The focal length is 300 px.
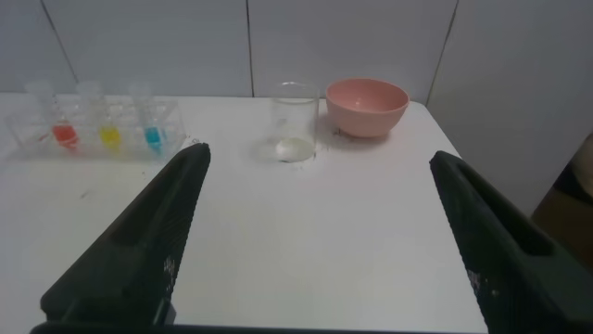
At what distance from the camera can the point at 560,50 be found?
23.06 inches

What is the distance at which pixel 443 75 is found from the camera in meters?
0.650

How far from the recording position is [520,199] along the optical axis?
848 mm

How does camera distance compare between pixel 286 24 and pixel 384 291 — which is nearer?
pixel 384 291

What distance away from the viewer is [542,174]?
79.3cm

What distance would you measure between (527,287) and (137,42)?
73.3 cm

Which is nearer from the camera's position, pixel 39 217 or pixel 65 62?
pixel 39 217

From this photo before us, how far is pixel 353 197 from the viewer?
0.430 m

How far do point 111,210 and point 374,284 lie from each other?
13.82 inches

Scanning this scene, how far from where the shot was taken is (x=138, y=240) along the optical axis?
0.077 metres

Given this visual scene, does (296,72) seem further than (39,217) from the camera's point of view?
Yes

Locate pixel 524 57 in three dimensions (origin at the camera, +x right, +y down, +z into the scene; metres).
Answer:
(0.467, -0.229, 0.602)

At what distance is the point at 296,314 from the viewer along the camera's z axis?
295 millimetres

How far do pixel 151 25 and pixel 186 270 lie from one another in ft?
1.679

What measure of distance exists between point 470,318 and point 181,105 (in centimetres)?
62.4

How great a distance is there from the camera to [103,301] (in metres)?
0.063

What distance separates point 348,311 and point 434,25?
22.12 inches

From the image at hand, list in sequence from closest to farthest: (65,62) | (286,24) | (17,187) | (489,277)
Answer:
1. (489,277)
2. (17,187)
3. (286,24)
4. (65,62)

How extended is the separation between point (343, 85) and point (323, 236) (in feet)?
1.082

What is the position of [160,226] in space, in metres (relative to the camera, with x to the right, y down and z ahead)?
(-0.036, 0.015, 0.081)

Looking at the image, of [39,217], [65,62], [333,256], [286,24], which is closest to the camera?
[333,256]

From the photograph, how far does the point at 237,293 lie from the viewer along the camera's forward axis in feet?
1.024

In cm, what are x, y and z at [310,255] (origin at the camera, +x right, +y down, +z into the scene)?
(1.9, 9.9, 35.0)
